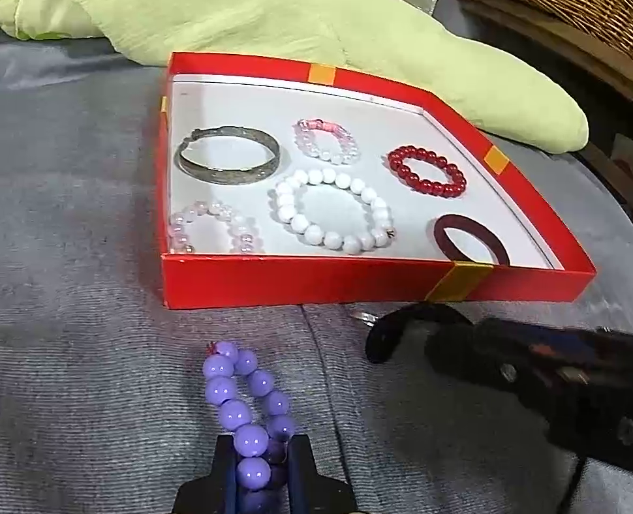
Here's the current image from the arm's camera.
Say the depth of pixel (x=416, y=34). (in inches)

approx. 16.3 inches

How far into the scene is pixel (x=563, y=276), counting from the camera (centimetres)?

approx. 21.2 centimetres

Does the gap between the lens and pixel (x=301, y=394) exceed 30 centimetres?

no

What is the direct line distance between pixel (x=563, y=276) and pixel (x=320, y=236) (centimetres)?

approx. 15.1 centimetres

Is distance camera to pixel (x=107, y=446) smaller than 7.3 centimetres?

no

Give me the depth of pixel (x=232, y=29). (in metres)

approx. 0.354 metres

